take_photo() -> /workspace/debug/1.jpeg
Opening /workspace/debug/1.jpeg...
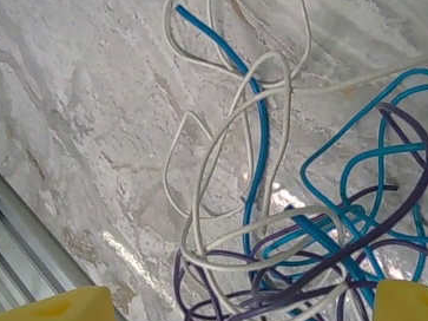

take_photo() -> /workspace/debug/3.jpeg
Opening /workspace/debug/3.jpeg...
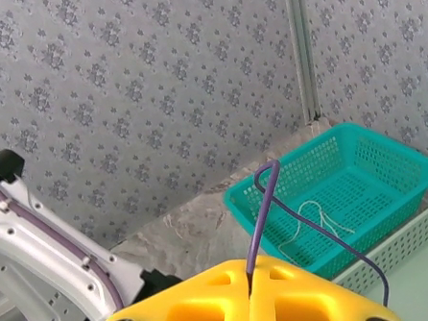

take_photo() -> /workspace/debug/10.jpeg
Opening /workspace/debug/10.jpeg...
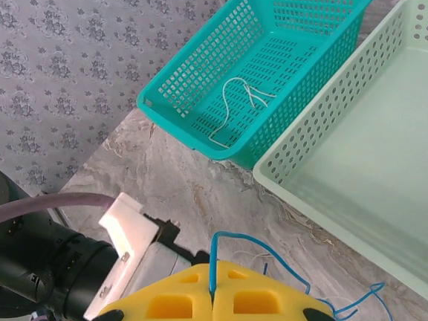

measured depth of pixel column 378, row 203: 35 centimeters
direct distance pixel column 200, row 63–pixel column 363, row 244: 43 centimeters
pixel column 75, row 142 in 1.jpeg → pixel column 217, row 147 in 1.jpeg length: 11 centimeters
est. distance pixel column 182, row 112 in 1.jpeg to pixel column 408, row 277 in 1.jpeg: 12 centimeters
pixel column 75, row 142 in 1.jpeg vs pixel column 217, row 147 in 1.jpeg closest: Pixel column 217, row 147 in 1.jpeg
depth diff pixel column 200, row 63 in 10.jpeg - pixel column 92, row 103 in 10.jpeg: -15 centimeters
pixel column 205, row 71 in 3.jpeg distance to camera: 89 centimeters
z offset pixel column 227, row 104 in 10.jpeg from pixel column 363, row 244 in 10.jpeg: 30 centimeters
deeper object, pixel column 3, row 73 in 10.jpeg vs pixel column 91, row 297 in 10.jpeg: Pixel column 3, row 73 in 10.jpeg
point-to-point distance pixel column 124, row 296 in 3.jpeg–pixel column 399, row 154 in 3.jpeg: 58 centimeters
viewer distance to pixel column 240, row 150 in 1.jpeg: 20 centimeters
